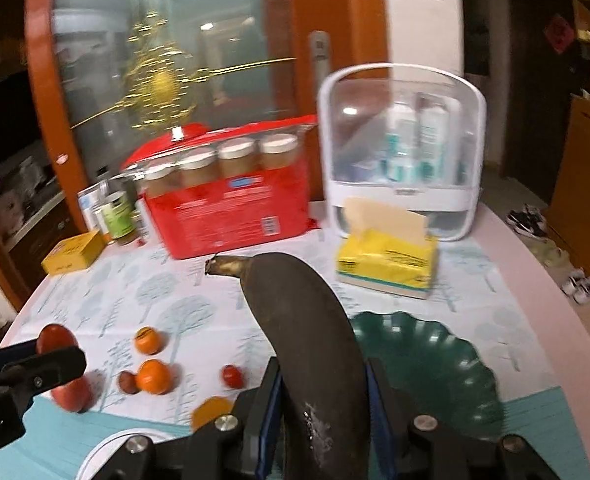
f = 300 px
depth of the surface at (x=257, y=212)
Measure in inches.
approx. 20.3 in
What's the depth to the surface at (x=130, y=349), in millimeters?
approx. 382 mm
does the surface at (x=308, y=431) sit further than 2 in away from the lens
yes
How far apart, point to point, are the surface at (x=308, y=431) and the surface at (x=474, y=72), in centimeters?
approx. 325.7 cm
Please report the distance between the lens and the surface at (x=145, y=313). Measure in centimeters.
approx. 44.4 cm
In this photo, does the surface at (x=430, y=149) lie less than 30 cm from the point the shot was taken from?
no
